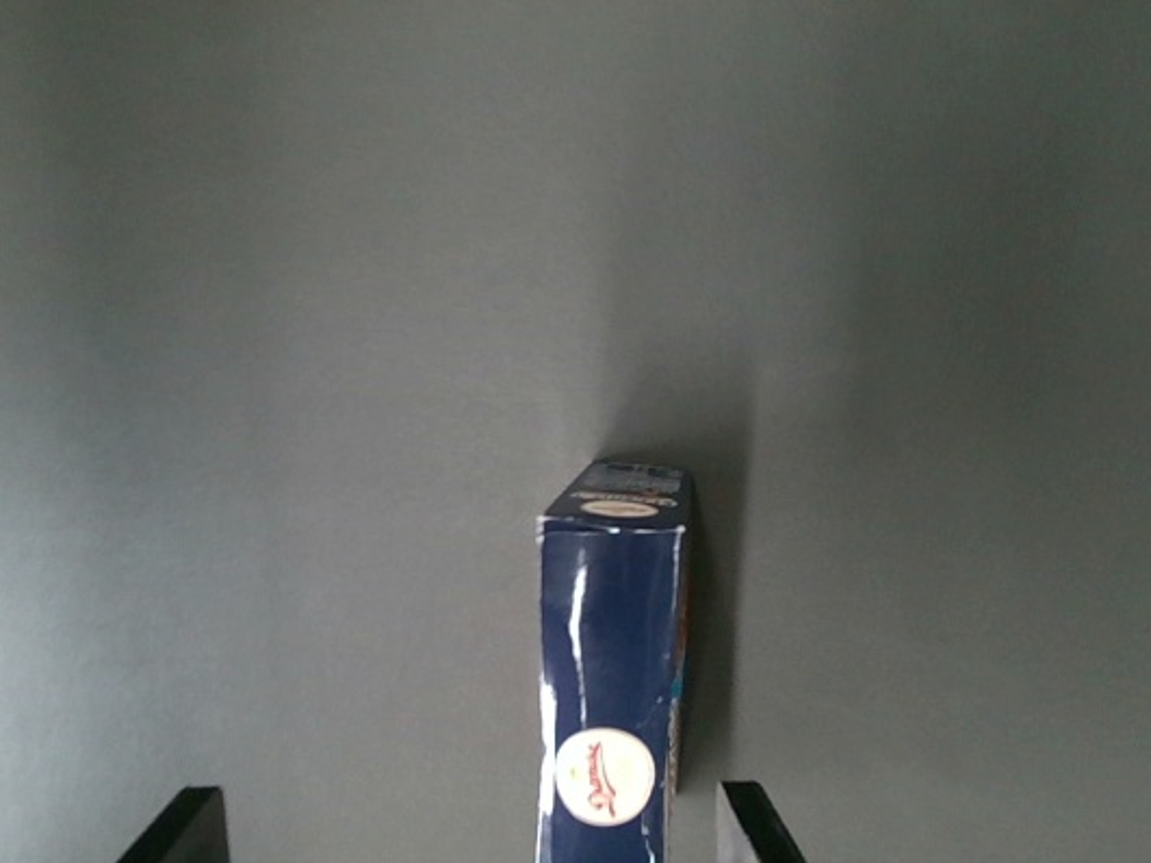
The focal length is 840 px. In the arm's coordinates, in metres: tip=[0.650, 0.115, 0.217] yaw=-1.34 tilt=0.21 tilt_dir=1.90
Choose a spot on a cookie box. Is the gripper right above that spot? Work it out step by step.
Cookie box: pixel (612, 742)
Where the gripper would land: (536, 655)
Gap right in the image ≈ 0.021 m
Gap up in the image ≈ -0.023 m
Image right, in the arm's axes = (cos(yaw), sin(yaw)) = (cos(-1.34), sin(-1.34)) = (0.229, -0.973)
Image up, in the arm's axes = (-sin(yaw), cos(yaw)) = (0.973, 0.229)
Move = gap right × image right + gap up × image up = 0.021 × (0.229, -0.973) + (-0.023) × (0.973, 0.229) = (-0.018, -0.026) m
Goal = tip + move = (0.650, 0.115) + (-0.018, -0.026) = (0.632, 0.089) m
Length of the move = √((-0.018)² + (-0.026)²) = 0.032 m
Lined up (within 0.02 m)? 0.032 ≥ 0.02, so no
